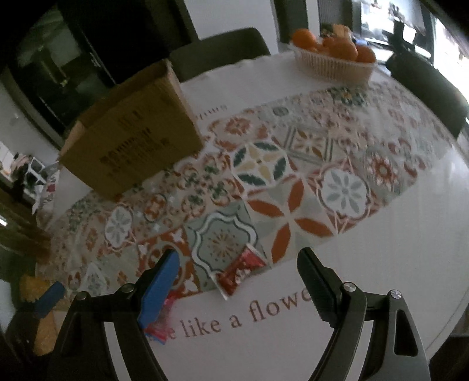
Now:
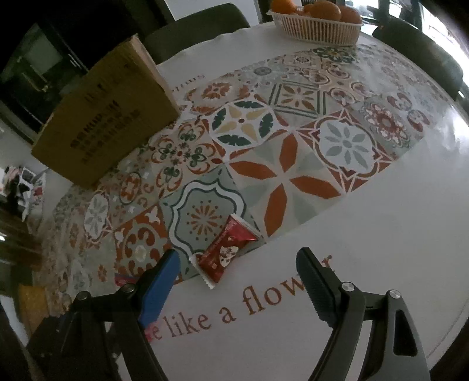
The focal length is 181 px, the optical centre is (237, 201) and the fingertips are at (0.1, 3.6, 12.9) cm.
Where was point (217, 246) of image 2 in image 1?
[234, 268]
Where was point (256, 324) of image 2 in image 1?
[258, 330]
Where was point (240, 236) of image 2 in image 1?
[252, 262]
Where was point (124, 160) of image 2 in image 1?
[148, 180]
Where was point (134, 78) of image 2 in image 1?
[168, 111]
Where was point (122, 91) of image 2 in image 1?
[155, 121]
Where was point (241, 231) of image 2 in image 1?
[253, 258]
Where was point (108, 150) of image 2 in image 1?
[135, 169]
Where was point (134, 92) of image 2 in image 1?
[167, 123]
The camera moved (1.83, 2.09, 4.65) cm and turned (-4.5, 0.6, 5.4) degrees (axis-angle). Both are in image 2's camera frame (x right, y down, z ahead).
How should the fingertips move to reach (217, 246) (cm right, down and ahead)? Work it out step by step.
Same point in image 1: (234, 268)
Lens distortion: small
With the camera's turn undone = (234, 268) rotated by (4.5, -0.6, -5.4) degrees = (238, 252)
Disparity in x = 238 - 217 = 21 px
Pixels from centre = 238 - 237 = 1 px
Depth = (focal length * move right - pixels from centre * move ahead) / disparity = (181 * 1.83 - 1 * 4.65) / 21 = (331.23 - 4.65) / 21 = 326.58 / 21 = 15.6 cm
Right of the camera = (x - centre x) * depth / focal length = (217 - 237) * 15.6 / 181 = -1.7 cm
Down from the camera = (y - centre y) * depth / focal length = (246 - 201) * 15.6 / 181 = 3.9 cm
Offset = (right, down, depth) - fingertips = (-1.7, 3.9, 15.6) - (0.1, 3.6, 12.9) = (-1.8, 0.3, 2.7) cm
Between the fingers? no
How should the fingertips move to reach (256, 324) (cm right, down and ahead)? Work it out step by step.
Same point in image 1: (258, 330)
Lens distortion: too large to triangulate
Depth: about 13.7 cm
Right of the camera: about 1.8 cm
Down from the camera: about 11.2 cm
Offset = (right, down, depth) - fingertips = (1.8, 11.2, 13.7) - (0.1, 3.6, 12.9) = (1.7, 7.6, 0.8) cm
Between the fingers? no
